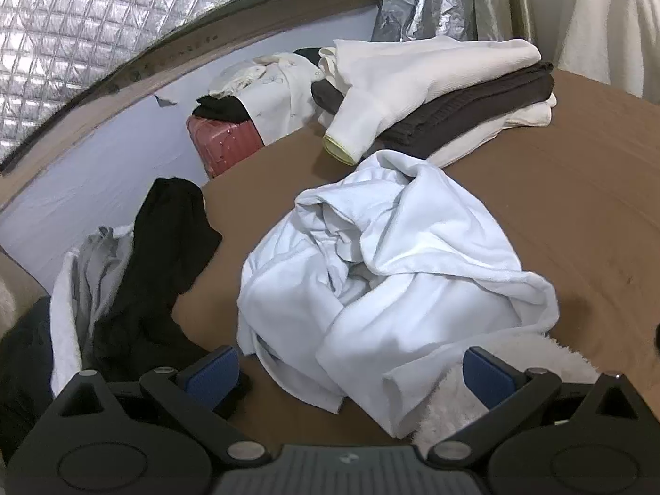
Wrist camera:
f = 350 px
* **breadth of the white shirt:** 25.6 centimeters
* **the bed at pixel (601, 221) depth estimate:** 33.0 centimeters
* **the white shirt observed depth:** 28.4 centimeters
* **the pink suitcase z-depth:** 60.2 centimeters
